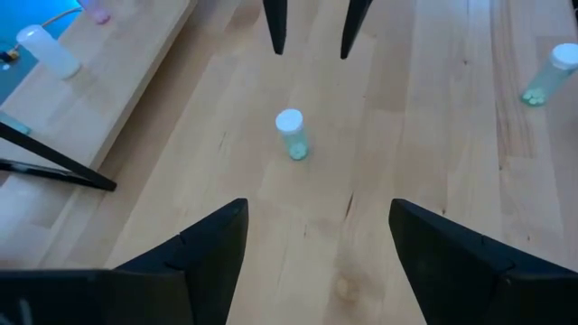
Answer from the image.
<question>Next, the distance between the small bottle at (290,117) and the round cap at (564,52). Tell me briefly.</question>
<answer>It's about 260 millimeters.</answer>
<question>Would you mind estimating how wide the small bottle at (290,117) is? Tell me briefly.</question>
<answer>Around 24 millimeters across.</answer>
